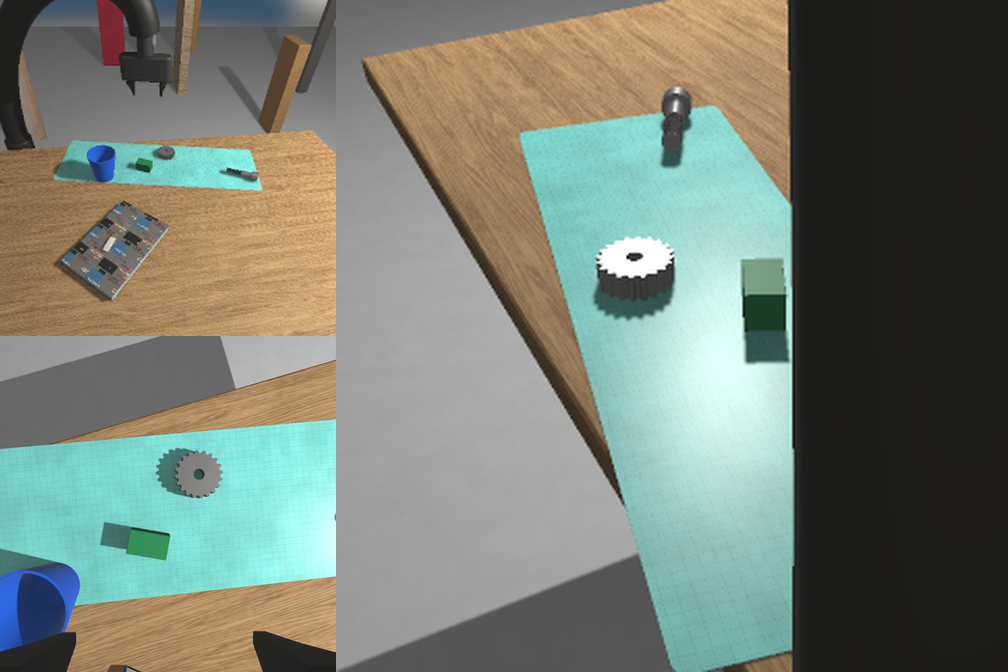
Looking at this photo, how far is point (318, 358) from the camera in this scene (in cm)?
113.8

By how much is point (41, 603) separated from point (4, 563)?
0.232 ft

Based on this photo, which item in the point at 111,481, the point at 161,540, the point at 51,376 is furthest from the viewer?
the point at 51,376

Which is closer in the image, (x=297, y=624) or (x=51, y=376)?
(x=297, y=624)

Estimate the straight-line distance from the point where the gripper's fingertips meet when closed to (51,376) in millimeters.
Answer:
1202

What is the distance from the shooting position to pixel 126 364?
1.10m

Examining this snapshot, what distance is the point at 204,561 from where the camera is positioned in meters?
0.38

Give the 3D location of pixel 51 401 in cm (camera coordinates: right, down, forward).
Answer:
(-44.1, -39.1, 109.5)

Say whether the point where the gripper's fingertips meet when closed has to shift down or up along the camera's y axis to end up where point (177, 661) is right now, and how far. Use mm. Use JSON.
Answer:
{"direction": "down", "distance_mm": 157}

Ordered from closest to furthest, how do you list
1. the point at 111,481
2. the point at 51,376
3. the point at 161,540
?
1. the point at 161,540
2. the point at 111,481
3. the point at 51,376

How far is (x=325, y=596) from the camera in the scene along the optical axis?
1.286 ft

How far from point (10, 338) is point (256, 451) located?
3.740 feet

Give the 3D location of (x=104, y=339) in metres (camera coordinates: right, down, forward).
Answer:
(-0.244, -0.625, 1.100)

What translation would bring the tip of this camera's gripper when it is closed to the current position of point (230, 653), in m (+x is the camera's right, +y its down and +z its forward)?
(0.085, 0.148, 0.274)

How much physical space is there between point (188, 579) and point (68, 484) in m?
0.20

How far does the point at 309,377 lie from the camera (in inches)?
15.18

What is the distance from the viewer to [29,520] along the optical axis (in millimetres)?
372

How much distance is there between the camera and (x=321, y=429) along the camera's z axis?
386 mm

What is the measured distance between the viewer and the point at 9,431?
1.09 m

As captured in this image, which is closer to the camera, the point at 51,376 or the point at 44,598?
the point at 44,598

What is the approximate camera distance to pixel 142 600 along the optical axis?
1.250 ft

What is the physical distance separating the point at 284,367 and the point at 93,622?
1163 mm

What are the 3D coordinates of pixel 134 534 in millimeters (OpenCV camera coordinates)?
(-41, 36, 347)

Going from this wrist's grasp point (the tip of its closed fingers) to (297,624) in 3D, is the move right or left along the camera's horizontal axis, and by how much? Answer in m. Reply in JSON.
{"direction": "right", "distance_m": 0.176}

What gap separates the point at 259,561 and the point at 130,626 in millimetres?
192

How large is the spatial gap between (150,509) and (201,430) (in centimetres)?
12.3

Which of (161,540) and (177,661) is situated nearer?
(161,540)
